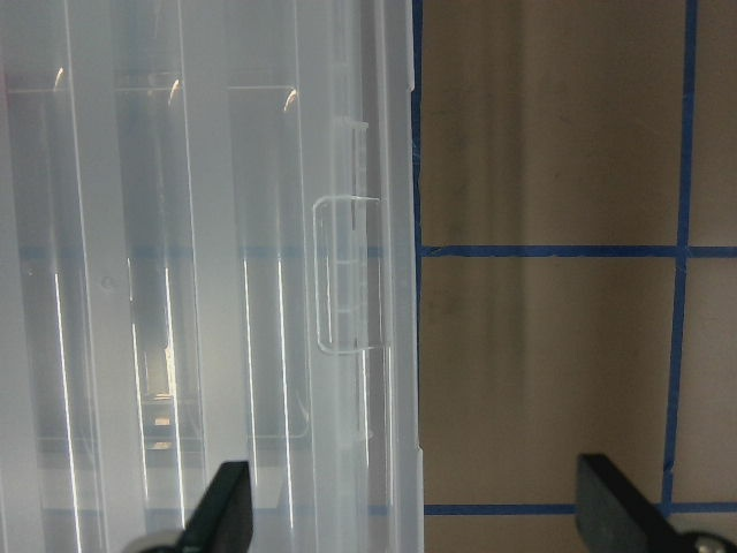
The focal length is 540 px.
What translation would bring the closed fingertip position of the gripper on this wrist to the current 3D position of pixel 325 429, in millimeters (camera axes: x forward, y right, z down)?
(191, -42, 42)

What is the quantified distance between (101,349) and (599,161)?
0.423 metres

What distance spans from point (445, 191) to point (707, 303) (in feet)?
0.843

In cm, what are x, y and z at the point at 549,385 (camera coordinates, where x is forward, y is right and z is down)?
(48.5, 16.2, 9.9)

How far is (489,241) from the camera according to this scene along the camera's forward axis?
0.472 meters

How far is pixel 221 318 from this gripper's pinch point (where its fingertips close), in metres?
0.238

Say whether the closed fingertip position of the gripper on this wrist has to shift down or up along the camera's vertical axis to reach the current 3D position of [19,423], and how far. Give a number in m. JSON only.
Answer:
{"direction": "down", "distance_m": 0.041}

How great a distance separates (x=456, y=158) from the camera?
0.465 meters

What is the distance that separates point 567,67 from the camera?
458 mm

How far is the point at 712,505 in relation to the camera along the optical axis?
497mm

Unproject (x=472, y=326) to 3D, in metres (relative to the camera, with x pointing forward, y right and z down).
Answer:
(0.480, 0.091, 0.045)

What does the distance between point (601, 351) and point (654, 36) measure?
27.7 centimetres

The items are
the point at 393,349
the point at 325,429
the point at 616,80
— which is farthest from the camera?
the point at 616,80

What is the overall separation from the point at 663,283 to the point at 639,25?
224 mm

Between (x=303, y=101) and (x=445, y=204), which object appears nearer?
(x=303, y=101)

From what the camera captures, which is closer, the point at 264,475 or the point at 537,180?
the point at 264,475

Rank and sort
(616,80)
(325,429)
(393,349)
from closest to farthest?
(393,349)
(325,429)
(616,80)

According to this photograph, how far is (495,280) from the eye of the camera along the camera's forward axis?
476mm

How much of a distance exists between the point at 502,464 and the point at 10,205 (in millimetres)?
443

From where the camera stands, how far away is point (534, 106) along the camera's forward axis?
46.2 cm

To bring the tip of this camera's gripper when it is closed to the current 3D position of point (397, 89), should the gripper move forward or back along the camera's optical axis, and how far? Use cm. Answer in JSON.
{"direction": "forward", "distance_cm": 15.9}

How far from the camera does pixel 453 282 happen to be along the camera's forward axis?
1.561 ft

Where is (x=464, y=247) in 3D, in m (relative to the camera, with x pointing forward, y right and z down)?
(0.473, 0.083, -0.026)

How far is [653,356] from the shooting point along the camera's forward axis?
48.3 centimetres

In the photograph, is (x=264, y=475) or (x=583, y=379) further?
(x=583, y=379)

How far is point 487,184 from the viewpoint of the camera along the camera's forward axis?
46.8 centimetres

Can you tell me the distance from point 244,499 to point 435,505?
0.399 meters
